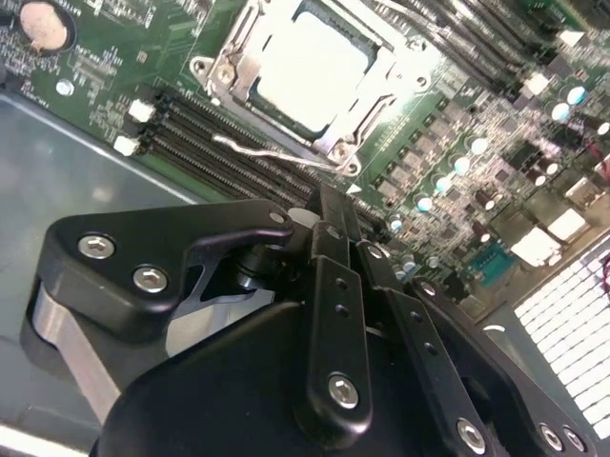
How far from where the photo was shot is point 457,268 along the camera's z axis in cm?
24.8

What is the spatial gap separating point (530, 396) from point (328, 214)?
0.265 feet

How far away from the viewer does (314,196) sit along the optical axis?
0.16 metres

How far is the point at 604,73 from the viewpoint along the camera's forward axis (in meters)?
0.19

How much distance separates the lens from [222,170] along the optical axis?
0.21 meters

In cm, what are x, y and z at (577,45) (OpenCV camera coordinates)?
(13.2, -8.8, 18.1)

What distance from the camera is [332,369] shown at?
66 mm

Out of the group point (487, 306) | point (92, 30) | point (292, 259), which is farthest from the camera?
point (487, 306)

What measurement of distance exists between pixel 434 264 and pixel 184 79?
18.3cm

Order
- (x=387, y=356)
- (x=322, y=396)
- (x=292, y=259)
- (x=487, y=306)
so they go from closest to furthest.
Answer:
(x=322, y=396) → (x=387, y=356) → (x=292, y=259) → (x=487, y=306)

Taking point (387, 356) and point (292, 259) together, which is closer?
point (387, 356)

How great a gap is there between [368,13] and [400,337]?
0.15 metres

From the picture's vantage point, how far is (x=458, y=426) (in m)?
0.07

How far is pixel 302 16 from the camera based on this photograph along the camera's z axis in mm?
168

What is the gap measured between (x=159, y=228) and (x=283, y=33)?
12.6 centimetres

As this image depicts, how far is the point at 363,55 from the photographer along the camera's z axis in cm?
17.6

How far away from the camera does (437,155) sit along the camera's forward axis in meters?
0.21

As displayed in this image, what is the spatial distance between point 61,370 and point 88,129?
0.16m

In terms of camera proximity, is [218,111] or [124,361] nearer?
[124,361]

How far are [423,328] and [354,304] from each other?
0.02m

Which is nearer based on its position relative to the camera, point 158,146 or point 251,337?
point 251,337

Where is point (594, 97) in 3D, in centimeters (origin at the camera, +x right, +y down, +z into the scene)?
(15.0, -6.7, 19.3)

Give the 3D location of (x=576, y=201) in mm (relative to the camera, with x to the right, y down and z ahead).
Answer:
(150, -14, 205)
